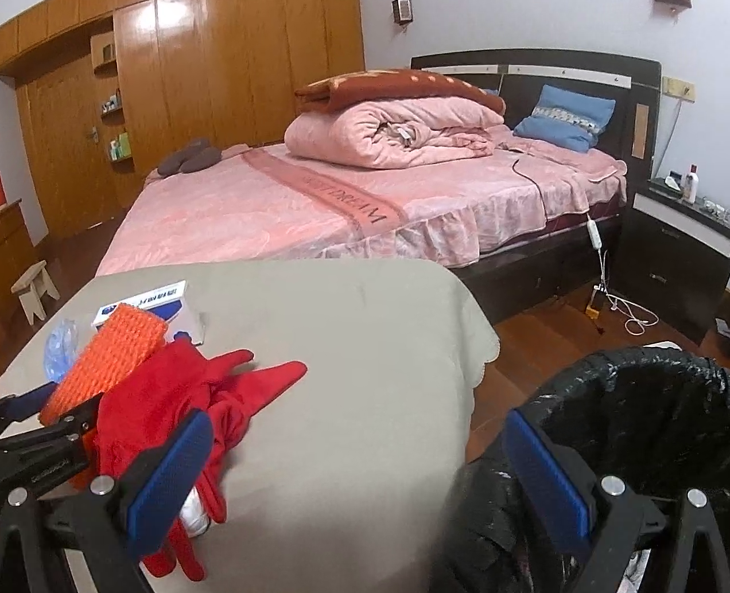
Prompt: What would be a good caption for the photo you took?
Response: A robot gripper works over a covered table in a bedroom with wooden wardrobes.

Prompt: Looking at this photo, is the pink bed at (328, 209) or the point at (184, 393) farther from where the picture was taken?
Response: the pink bed

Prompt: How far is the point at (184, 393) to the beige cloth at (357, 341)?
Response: 15.2 centimetres

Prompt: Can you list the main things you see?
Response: Bed, folded quilt, blue pillow, nightstand, red glove, orange mesh item, small box, black-lined bin, small stool

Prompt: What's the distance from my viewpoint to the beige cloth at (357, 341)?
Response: 30.1 centimetres

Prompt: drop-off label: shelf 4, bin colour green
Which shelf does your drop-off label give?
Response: Shelf 4

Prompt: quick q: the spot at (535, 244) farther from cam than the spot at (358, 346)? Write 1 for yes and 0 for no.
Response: 1

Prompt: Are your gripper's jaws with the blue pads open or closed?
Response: Open

